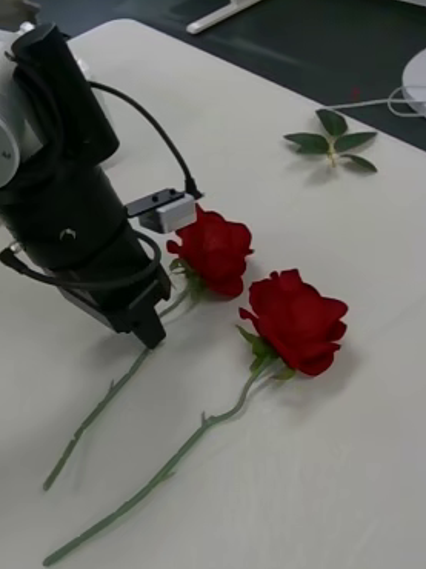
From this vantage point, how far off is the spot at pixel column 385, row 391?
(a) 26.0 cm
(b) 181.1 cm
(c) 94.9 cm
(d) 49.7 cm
d
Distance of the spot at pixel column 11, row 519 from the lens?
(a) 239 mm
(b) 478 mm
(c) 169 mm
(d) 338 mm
b
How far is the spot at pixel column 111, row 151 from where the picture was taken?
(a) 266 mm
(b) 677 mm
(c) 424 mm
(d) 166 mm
c
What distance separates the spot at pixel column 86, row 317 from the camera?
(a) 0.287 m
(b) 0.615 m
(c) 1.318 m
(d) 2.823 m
b
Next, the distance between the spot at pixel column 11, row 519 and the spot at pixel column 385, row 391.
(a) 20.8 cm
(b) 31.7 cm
b
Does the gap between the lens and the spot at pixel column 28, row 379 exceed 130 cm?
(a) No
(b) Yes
a
